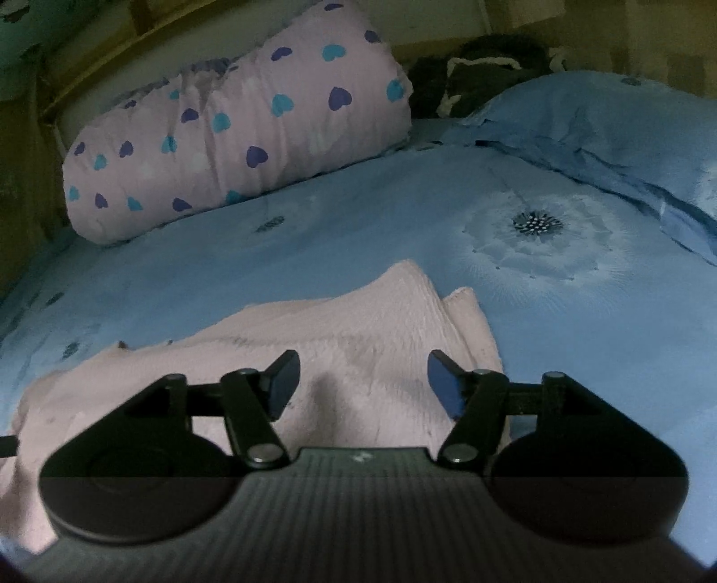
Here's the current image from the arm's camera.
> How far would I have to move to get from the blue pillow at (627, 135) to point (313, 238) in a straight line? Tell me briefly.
Around 0.427 metres.
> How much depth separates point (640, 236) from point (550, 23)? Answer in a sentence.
Point (550, 23) is 0.426 metres farther back.
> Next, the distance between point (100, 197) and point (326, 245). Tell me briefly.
Straight line: 0.615 metres.
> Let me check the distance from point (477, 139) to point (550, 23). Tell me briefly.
Best guess: 0.614 metres.
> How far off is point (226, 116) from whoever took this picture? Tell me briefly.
Depth: 0.525 metres.
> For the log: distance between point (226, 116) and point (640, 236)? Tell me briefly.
Somewhere around 0.643 metres.
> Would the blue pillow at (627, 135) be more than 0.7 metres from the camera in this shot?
no
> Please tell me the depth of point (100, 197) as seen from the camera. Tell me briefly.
Roughly 0.565 metres from the viewpoint.
